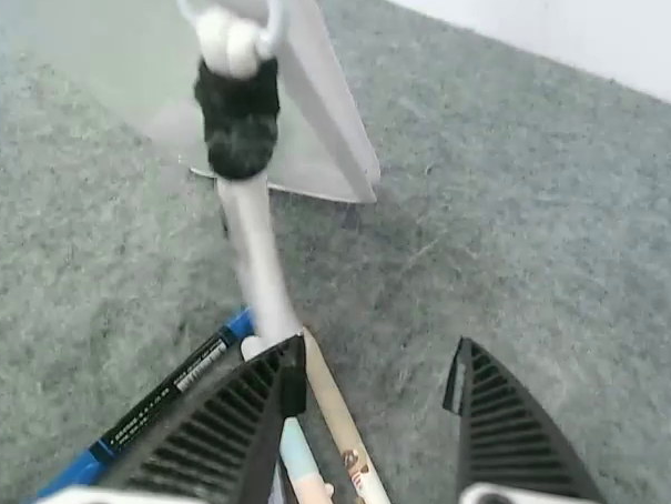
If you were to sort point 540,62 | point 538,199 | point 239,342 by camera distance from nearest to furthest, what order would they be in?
point 239,342 < point 538,199 < point 540,62

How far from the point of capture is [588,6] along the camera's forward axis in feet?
1.148

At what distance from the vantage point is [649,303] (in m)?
0.258

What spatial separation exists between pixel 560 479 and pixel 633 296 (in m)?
0.218

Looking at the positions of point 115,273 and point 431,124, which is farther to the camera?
point 431,124

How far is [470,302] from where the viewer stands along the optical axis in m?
0.257

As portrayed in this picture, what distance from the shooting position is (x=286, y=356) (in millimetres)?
117

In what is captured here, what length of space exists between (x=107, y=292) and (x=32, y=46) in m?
0.240

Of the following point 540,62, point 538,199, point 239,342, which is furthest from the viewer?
point 540,62

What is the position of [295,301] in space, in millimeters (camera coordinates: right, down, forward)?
(-20, 25, 255)

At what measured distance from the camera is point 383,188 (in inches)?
11.92

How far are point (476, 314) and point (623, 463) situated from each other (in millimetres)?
89

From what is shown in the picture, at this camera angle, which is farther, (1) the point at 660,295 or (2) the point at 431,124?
(2) the point at 431,124

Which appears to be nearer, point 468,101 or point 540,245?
point 540,245

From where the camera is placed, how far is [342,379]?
0.233 meters

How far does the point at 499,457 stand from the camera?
3.31 inches

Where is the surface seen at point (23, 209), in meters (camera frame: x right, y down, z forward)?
(-0.177, -0.024, 0.290)

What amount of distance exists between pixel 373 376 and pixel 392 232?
0.085 metres

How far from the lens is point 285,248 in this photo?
0.274 m

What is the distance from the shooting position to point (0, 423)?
222 mm

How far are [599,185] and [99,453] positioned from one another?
0.304m

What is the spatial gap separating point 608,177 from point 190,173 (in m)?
0.260

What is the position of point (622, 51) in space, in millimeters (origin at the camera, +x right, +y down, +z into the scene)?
(206, -144, 354)
